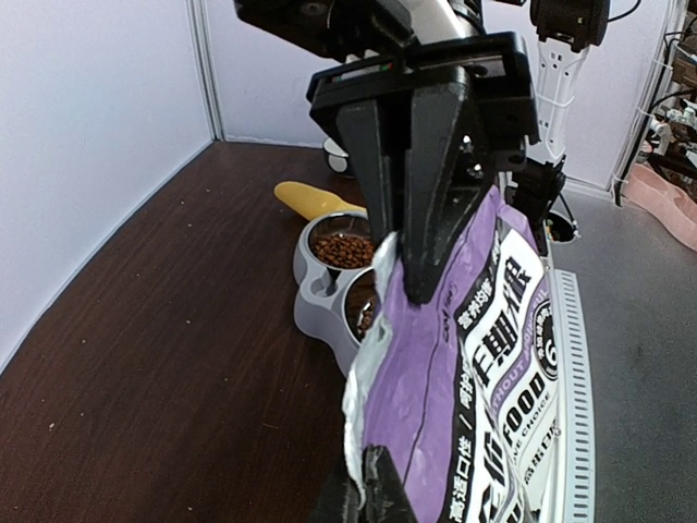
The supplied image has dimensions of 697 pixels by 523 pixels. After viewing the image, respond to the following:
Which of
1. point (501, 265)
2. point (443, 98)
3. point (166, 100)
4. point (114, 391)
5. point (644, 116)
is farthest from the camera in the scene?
point (166, 100)

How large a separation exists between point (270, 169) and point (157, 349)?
0.456 m

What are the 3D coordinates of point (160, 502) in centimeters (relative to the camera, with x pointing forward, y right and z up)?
(29.8, -20.9, -24.2)

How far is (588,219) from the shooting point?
2.087 ft

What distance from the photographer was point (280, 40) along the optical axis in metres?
0.704

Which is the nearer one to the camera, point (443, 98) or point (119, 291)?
point (443, 98)

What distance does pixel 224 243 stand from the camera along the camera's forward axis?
58.2cm

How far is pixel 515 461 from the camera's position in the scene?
8.36 inches

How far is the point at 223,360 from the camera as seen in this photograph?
42.8 centimetres

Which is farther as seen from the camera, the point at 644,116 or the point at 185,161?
the point at 185,161

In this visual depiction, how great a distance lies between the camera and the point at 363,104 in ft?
0.458

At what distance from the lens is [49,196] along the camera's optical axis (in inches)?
18.51

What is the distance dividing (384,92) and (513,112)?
0.061 metres

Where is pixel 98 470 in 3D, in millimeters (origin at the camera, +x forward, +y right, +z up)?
(312, -302, -229)

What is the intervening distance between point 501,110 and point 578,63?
0.347 meters

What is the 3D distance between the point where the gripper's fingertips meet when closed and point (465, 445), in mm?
60

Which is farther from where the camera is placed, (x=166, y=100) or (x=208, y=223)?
(x=166, y=100)

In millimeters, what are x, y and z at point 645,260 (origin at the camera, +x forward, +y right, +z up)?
(553, 547, 24)

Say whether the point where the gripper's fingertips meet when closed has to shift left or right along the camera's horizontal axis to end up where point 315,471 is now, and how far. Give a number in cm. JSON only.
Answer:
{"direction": "left", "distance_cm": 4.5}

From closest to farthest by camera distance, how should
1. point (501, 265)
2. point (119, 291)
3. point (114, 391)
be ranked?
point (501, 265) < point (114, 391) < point (119, 291)

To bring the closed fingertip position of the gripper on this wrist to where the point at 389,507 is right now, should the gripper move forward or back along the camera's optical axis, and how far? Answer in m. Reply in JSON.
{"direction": "back", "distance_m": 0.029}

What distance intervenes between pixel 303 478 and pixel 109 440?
0.795 ft

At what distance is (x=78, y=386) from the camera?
0.385 metres

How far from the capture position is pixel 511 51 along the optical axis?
4.56 inches

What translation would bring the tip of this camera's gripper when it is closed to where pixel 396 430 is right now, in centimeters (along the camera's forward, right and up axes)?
(1.9, 1.2, 0.2)

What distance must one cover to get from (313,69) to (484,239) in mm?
707

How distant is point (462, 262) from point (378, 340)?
0.104 meters
